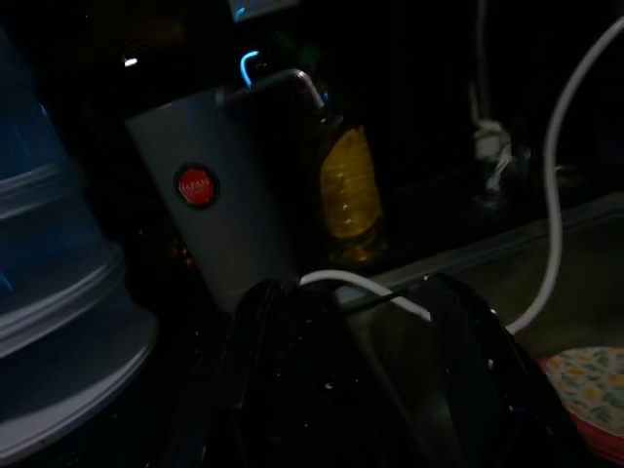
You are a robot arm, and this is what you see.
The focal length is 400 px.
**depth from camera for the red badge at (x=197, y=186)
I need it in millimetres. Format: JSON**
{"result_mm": 378}

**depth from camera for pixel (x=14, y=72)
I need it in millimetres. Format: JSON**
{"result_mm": 367}

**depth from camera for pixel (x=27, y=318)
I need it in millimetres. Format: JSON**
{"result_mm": 316}

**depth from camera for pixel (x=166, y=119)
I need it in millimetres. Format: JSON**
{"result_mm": 355}

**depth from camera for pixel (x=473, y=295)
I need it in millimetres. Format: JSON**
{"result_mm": 89}

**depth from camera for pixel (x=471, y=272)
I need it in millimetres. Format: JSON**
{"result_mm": 482}

